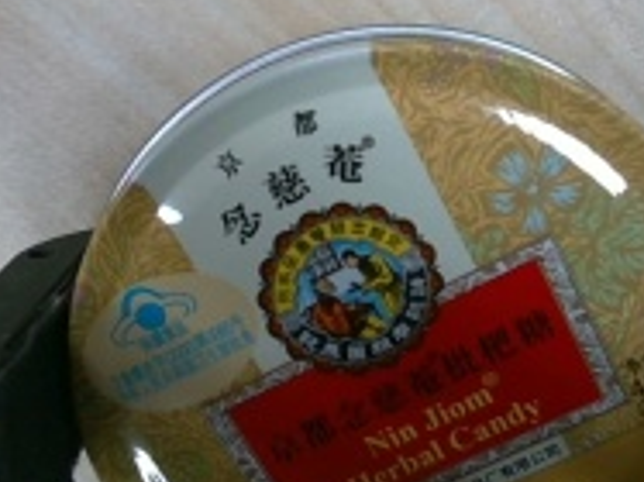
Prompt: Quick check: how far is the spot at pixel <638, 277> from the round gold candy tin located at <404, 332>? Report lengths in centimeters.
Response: 2.2 cm

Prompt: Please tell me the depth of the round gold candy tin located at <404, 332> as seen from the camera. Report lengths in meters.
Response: 0.068 m

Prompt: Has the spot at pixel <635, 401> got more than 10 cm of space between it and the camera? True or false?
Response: false

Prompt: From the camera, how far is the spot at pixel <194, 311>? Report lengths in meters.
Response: 0.068 m

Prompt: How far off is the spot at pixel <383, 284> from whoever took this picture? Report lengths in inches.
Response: 2.6 in

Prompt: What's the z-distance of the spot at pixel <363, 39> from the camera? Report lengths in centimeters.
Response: 6.5 cm

